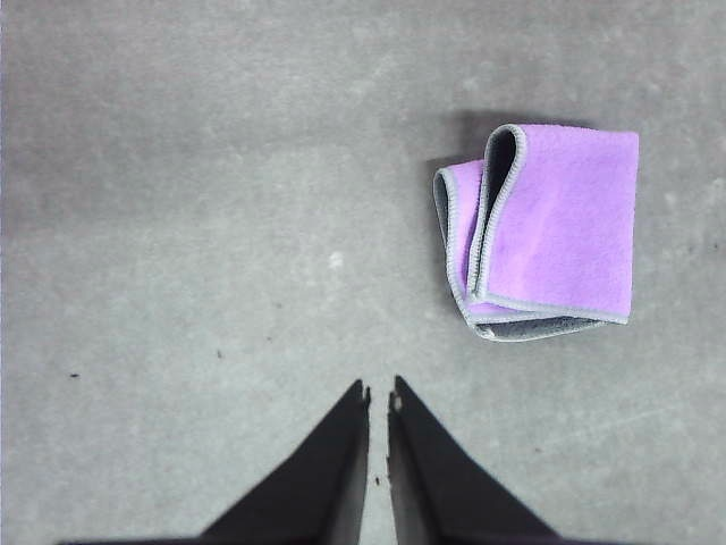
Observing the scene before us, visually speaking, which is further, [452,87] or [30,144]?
[452,87]

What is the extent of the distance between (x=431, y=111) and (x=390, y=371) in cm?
16.9

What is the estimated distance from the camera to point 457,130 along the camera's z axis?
337 mm

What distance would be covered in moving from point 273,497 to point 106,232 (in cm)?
24.9

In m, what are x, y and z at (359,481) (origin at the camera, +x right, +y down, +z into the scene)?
(-0.003, 0.039, 0.097)

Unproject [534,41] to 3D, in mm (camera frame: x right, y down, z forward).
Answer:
(107, -156, 352)

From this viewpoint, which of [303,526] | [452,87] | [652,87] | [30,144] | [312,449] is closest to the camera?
[303,526]

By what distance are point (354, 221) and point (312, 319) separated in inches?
2.57

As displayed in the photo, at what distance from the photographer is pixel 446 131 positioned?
335 millimetres

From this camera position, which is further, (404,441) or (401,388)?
(401,388)

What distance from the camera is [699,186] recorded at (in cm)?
38.8

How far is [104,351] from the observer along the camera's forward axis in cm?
28.0

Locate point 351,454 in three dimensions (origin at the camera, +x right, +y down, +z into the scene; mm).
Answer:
(-5, 32, 89)

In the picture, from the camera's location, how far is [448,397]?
13.22 inches

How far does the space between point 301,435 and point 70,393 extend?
12.6 centimetres

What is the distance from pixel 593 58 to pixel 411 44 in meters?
0.135

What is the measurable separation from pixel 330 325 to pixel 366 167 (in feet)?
0.330

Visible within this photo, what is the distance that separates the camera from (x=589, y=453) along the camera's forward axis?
0.365 meters

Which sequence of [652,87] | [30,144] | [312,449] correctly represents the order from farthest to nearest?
[652,87], [30,144], [312,449]

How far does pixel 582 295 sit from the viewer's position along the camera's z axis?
1.125 ft

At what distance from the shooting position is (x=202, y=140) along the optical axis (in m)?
0.295

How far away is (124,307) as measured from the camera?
283mm
